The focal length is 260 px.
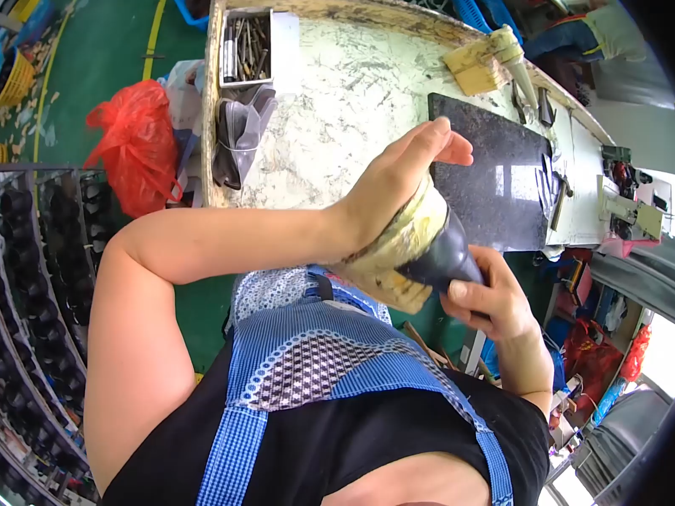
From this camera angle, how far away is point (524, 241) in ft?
2.023

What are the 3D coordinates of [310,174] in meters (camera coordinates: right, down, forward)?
(-0.048, -0.146, 0.472)

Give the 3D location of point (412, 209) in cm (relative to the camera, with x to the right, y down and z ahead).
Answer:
(5.0, -2.8, 16.8)

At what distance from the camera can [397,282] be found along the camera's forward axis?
0.826 ft

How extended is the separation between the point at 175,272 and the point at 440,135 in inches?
8.99

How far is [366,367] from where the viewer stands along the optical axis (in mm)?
206

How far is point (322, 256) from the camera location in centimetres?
19.6

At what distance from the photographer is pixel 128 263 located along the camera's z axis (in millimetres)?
169

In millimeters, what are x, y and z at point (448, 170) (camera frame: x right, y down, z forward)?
(244, -174, 512)

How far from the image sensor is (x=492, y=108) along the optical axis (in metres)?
0.513

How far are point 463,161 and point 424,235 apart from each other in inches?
4.05

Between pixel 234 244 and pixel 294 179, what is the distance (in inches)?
12.09

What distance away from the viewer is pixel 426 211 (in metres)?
0.171

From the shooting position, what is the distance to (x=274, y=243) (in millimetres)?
192

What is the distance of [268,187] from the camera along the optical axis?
18.17 inches
